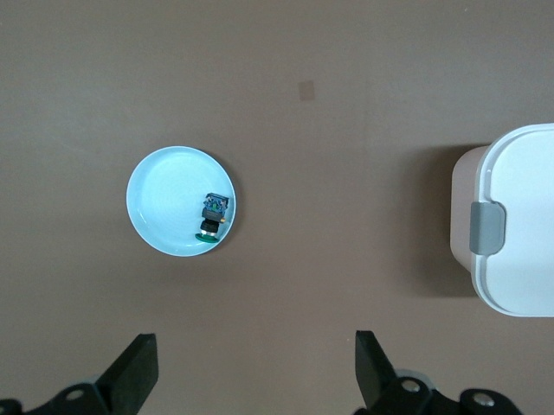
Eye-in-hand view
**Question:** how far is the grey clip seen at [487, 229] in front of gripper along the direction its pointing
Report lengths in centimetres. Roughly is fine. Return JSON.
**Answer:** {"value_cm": 24}

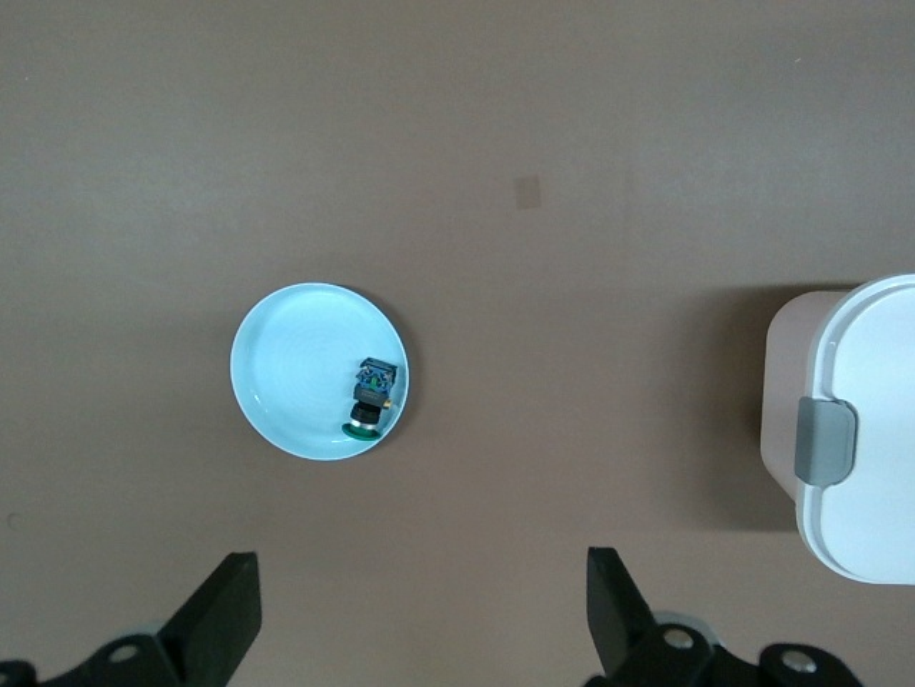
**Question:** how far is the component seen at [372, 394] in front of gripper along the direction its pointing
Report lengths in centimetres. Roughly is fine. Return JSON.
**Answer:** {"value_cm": 39}

